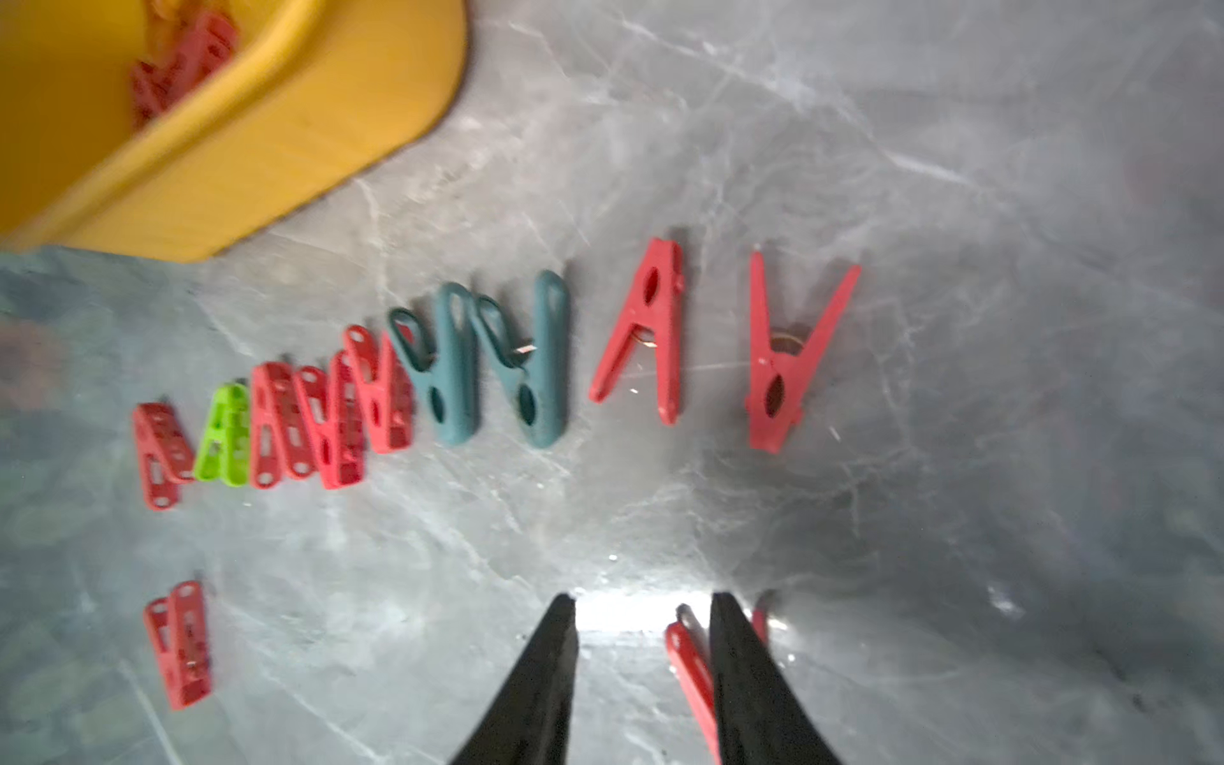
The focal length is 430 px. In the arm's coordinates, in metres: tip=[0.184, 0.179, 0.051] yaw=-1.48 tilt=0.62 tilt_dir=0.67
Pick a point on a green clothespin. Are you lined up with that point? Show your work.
Green clothespin: at (529, 368)
Spot straight below the gripper: (684, 548)
Error right in the image ≈ -0.050 m
Error up in the image ≈ 0.055 m
Image right, in the arm's axes = (cos(yaw), sin(yaw)) = (cos(-1.48), sin(-1.48)) = (0.091, -0.996)
Image up, in the arm's axes = (-sin(yaw), cos(yaw)) = (0.996, 0.091)
Move = error right × image right + error up × image up = -0.050 × (0.091, -0.996) + 0.055 × (0.996, 0.091) = (0.050, 0.055) m
New position = tip + move = (0.184, 0.179) + (0.050, 0.055) = (0.234, 0.234) m
Length of the move = √(0.050² + 0.055²) = 0.074 m
Lined up (within 0.02 m)? 0.074 ≥ 0.02, so no
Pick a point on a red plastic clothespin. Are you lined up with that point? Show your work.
Red plastic clothespin: at (176, 625)
Spot straight below the gripper: (684, 548)
Error right in the image ≈ -0.260 m
Error up in the image ≈ -0.064 m
Image right, in the arm's axes = (cos(yaw), sin(yaw)) = (cos(-1.48), sin(-1.48)) = (0.091, -0.996)
Image up, in the arm's axes = (-sin(yaw), cos(yaw)) = (0.996, 0.091)
Move = error right × image right + error up × image up = -0.260 × (0.091, -0.996) + (-0.064) × (0.996, 0.091) = (-0.087, 0.253) m
New position = tip + move = (0.184, 0.179) + (-0.087, 0.253) = (0.097, 0.432) m
Length of the move = √((-0.087)² + 0.253²) = 0.268 m
Lined up (within 0.02 m)? 0.268 ≥ 0.02, so no
